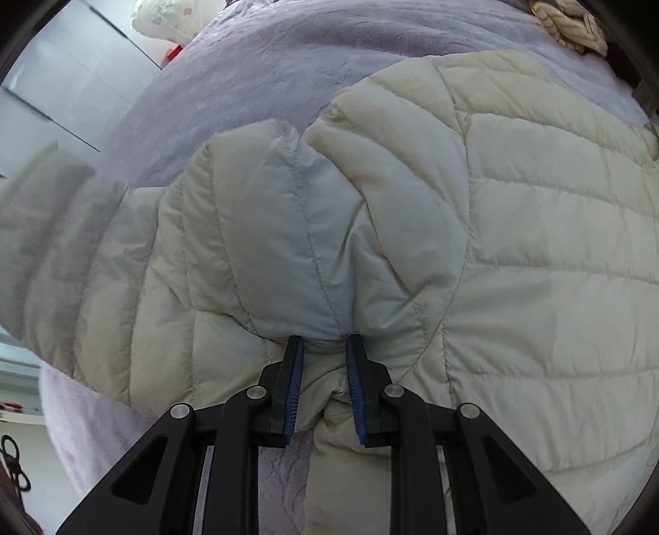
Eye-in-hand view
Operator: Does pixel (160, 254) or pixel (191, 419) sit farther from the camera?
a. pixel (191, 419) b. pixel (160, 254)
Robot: b.
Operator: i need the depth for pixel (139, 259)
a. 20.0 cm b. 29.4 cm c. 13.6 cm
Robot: c.
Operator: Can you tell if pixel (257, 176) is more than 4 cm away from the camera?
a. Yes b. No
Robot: a.
